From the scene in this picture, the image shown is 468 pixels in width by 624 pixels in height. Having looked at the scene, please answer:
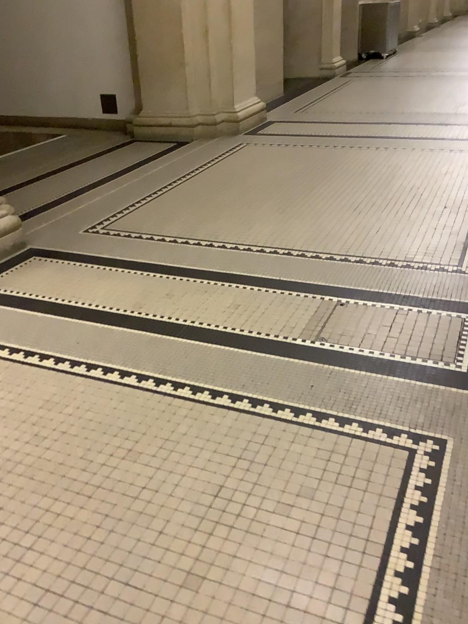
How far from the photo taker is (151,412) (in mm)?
2170

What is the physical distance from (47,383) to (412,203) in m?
2.79

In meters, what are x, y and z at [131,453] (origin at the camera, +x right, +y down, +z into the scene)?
(-0.33, 0.46, 1.98)

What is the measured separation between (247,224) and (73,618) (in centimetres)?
287

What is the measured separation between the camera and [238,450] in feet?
6.45

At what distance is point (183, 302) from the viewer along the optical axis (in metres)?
2.95

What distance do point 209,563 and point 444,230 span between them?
2.72 m

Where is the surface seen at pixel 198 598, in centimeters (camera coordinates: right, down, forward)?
(-9, 69, 148)

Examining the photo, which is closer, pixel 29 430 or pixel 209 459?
pixel 209 459

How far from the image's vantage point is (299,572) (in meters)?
1.54

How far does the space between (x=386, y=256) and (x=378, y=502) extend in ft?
6.17

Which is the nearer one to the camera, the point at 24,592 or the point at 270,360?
the point at 24,592

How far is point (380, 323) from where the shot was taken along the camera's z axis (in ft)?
8.73

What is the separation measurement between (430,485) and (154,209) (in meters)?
2.99

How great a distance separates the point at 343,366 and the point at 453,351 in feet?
1.44

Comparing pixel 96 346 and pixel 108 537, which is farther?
pixel 96 346

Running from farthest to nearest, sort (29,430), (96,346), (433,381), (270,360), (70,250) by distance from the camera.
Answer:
(70,250)
(96,346)
(270,360)
(433,381)
(29,430)

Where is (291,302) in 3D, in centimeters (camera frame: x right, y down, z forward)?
(27, -4, 290)

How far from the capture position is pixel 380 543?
1614 mm

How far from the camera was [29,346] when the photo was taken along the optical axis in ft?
8.63

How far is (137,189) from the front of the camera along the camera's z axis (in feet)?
15.5

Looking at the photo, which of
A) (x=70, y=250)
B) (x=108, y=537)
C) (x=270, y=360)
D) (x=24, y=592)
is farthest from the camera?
(x=70, y=250)

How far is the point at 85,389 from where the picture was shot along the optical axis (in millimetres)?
2310
